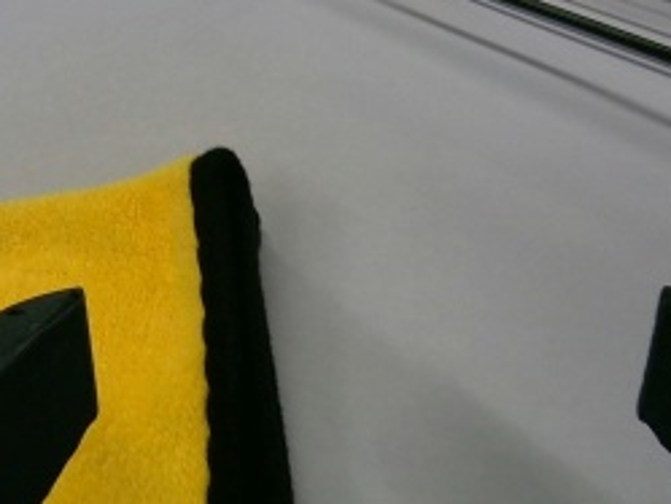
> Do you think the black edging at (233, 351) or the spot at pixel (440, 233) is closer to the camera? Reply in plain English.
It's the black edging at (233, 351).
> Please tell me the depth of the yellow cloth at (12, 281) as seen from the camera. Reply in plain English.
Its depth is about 6.6 in.
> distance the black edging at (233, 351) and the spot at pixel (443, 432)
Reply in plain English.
Around 2.2 in, point to point.
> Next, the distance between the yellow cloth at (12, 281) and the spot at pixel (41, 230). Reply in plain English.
0.7 in
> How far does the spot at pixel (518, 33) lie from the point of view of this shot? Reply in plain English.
Roughly 8.9 in from the viewpoint.
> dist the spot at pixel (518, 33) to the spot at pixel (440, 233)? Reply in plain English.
Roughly 3.9 in.
